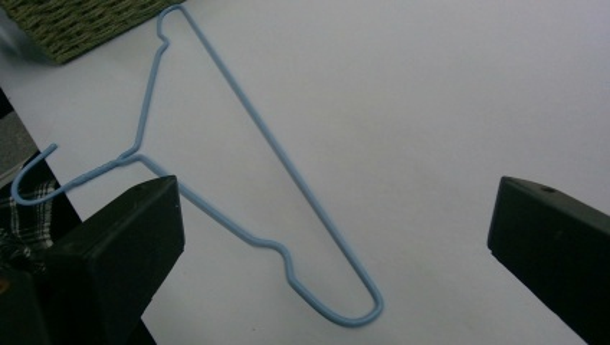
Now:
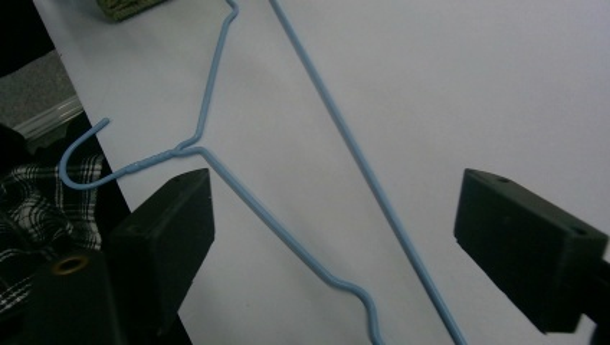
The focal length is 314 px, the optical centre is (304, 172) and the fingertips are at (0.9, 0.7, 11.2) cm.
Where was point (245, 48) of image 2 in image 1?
[176, 72]
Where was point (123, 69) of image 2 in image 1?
[68, 102]
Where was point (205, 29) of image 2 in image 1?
[140, 61]
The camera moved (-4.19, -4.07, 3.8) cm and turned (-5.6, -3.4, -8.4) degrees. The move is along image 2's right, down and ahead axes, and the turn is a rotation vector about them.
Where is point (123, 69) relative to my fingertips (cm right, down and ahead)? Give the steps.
Match in image 1: (68, 102)
Lens distortion: small
Corrected for the turn = (68, 102) rotated by (5.6, 3.4, 8.4) degrees = (104, 40)
Disparity in y = 40 − 69 = -29 px
Pixels from centre = 40 − 172 = -132 px
Depth = (focal length × move down − pixels from centre × move ahead) ÷ disparity = (314 × (-4.07) − (-132) × 3.8) ÷ (-29) = (-1277.98 − (-501.6)) ÷ (-29) = -776.38 ÷ (-29) = 26.8 cm
Right of the camera ≈ -15.6 cm
Down from the camera ≈ -8.8 cm
From the fingertips = (right, down, depth) − fingertips = (-15.6, -8.8, 26.8) − (0.9, 0.7, 11.2) = (-16.5, -9.5, 15.6) cm
Between the fingers? no
